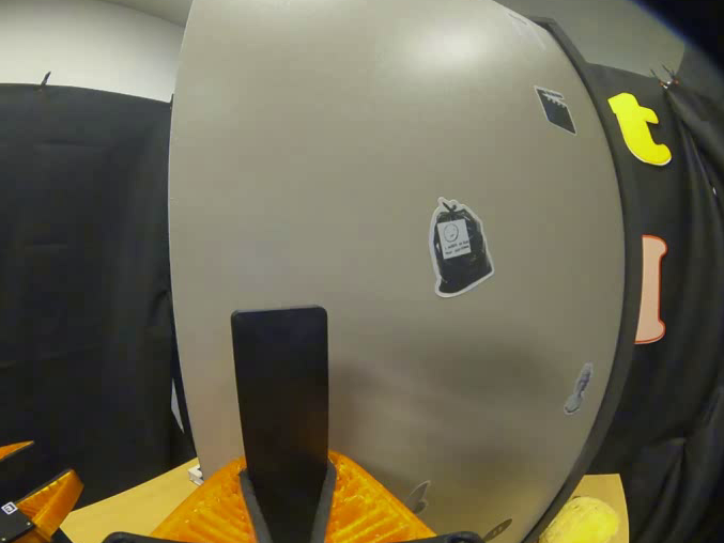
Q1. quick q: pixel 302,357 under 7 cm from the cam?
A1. No

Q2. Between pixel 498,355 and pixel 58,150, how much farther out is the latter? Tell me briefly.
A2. 39.9 cm, approximately.

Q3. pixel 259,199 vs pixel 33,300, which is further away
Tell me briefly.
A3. I think pixel 33,300.

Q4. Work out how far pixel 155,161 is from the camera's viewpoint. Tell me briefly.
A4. The depth is 78.3 cm.

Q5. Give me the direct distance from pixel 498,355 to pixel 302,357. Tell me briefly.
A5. My estimate is 9.1 cm.

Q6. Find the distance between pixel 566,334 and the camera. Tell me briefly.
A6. Close to 14.0 cm.

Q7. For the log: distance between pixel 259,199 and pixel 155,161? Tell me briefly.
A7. Looks like 86.3 cm.

